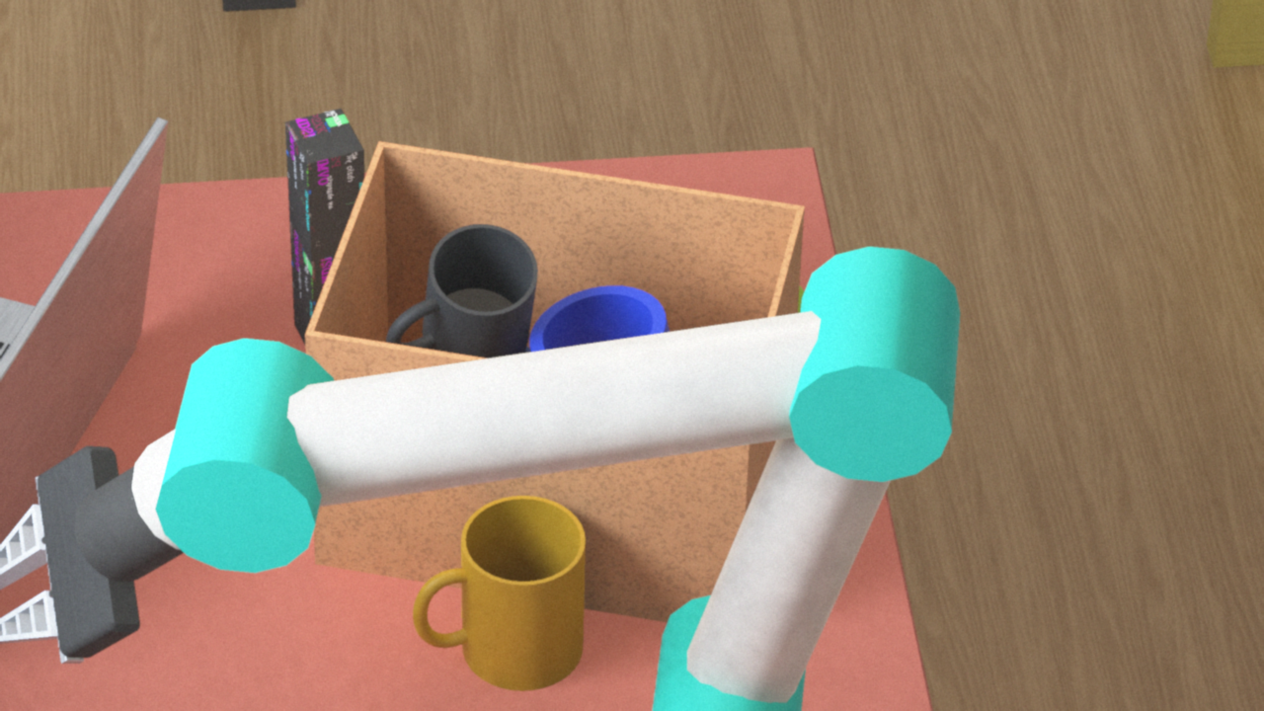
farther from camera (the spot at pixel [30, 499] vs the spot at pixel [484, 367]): the spot at pixel [30, 499]
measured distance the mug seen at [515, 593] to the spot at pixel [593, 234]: 0.9 ft
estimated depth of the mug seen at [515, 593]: 9.5 ft
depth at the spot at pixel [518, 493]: 9.7 ft
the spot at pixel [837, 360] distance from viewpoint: 8.0 ft
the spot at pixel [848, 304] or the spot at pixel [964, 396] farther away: the spot at pixel [964, 396]
